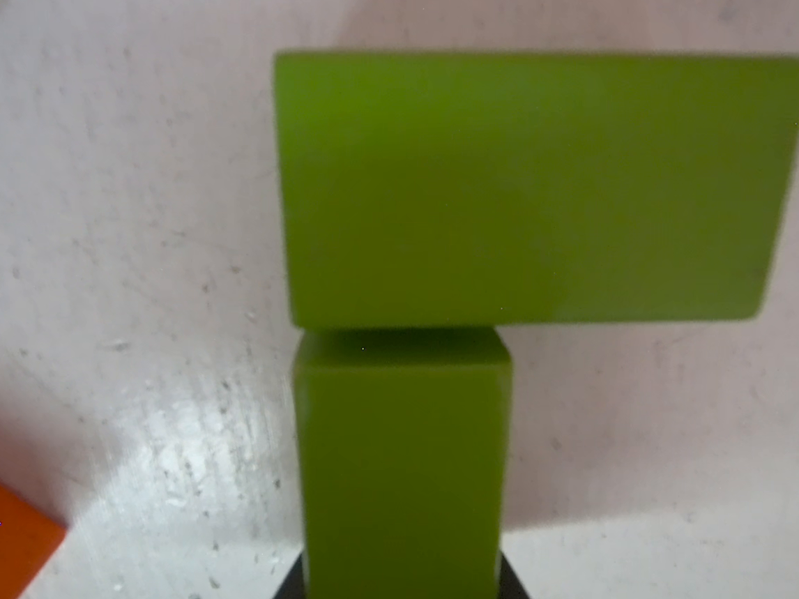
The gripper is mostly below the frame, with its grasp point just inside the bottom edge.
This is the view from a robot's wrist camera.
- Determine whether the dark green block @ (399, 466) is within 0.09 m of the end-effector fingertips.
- yes
